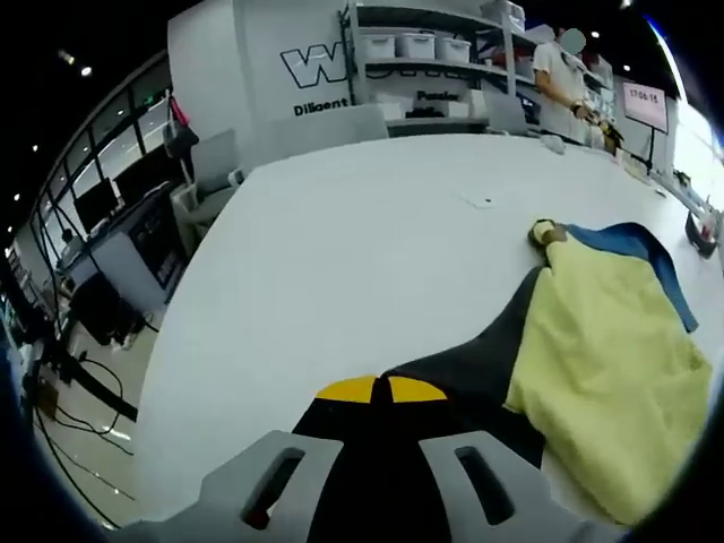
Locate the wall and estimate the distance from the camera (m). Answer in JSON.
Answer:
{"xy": [310, 68], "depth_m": 1.655}

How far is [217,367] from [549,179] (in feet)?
2.187

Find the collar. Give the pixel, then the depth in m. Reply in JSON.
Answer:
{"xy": [545, 232], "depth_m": 0.211}

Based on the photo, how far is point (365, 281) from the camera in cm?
23.1

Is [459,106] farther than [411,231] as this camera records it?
Yes

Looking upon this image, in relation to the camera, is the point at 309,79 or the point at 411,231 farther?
the point at 309,79

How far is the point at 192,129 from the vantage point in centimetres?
145.5

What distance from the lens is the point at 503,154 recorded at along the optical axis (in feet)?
1.823

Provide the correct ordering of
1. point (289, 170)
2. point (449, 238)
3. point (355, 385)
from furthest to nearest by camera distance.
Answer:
point (289, 170)
point (449, 238)
point (355, 385)

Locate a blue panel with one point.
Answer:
[634,250]

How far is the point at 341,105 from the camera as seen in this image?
6.491 feet

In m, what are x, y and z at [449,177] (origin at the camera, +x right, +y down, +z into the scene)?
(0.159, -0.181, 0.418)

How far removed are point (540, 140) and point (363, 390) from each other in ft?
4.189

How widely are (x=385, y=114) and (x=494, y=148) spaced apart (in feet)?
4.418

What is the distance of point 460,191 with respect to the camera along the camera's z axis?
0.363m

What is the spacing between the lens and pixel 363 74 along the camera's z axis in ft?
4.423

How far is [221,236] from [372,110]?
0.795m

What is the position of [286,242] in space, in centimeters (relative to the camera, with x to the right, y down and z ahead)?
(-10.7, -3.8, 30.6)

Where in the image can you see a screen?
[645,104]

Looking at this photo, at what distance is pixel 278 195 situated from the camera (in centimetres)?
45.9

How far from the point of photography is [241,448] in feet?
0.382
